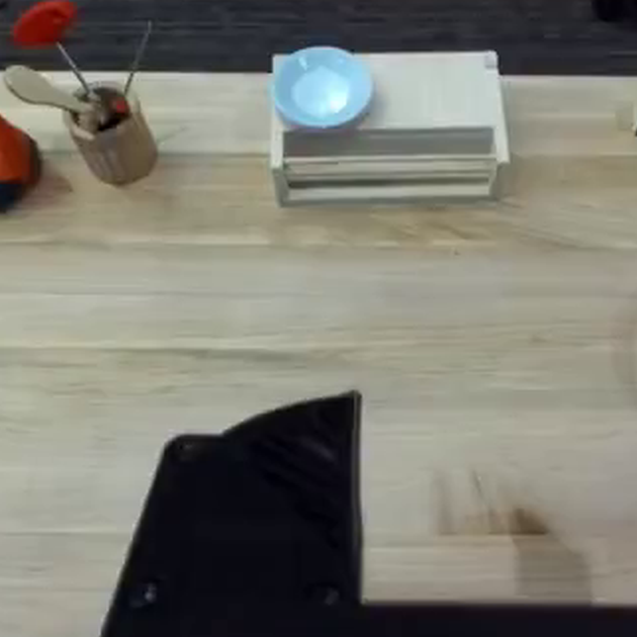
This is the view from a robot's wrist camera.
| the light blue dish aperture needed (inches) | 3 |
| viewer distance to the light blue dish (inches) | 22 |
